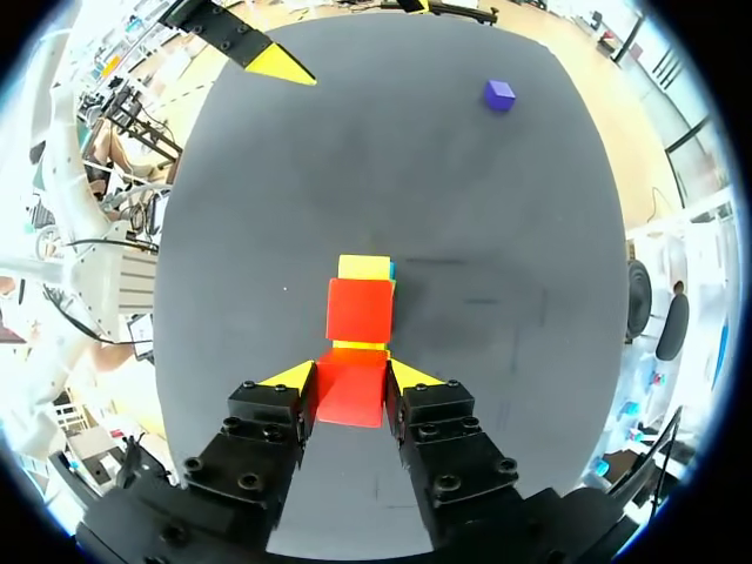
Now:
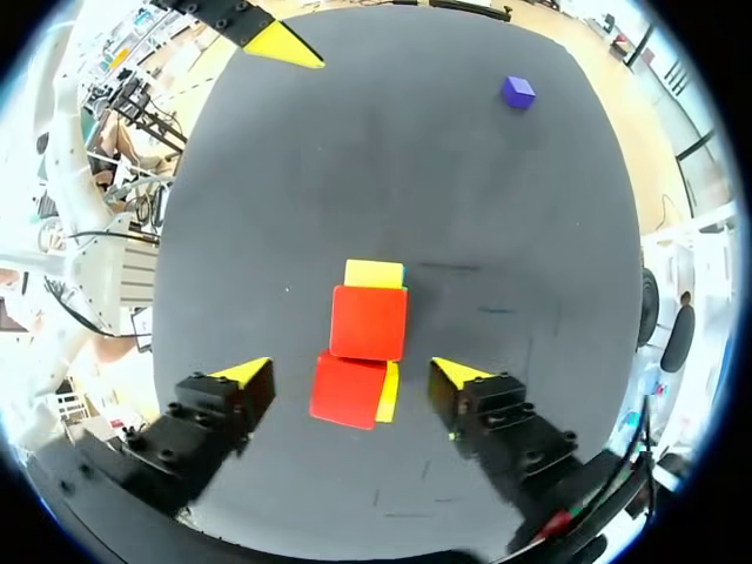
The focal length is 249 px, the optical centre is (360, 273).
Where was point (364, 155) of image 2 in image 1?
[353, 161]
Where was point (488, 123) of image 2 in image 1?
[470, 126]
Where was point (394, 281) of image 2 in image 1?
[382, 273]
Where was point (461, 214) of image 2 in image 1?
[445, 213]
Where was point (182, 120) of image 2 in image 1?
[174, 128]
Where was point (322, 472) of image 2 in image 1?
[323, 467]
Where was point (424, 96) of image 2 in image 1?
[409, 102]
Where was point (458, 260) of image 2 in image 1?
[444, 256]
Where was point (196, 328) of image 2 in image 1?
[197, 330]
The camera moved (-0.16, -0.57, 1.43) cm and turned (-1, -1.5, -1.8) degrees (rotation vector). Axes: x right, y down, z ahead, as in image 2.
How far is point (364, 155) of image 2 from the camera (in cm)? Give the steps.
Match in image 1: (353, 161)
Lens distortion: too large to triangulate
Depth by eye ≈ 23.0 cm
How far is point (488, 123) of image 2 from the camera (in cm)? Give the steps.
Match in image 1: (470, 126)
Lens distortion: too large to triangulate
Depth by eye ≈ 21.3 cm
